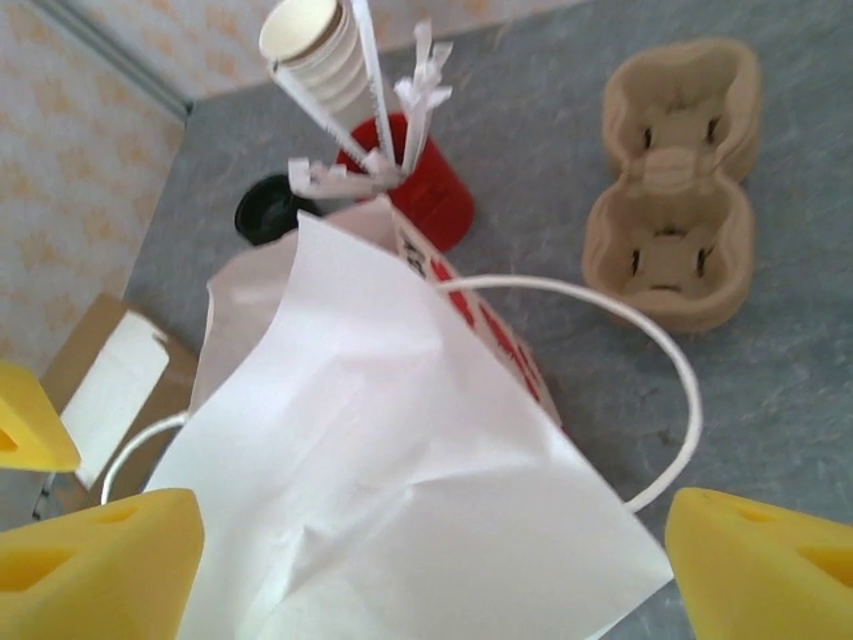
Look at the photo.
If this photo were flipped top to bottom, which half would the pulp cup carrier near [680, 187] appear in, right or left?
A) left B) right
B

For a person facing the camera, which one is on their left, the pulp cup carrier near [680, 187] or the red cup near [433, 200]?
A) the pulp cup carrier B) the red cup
A

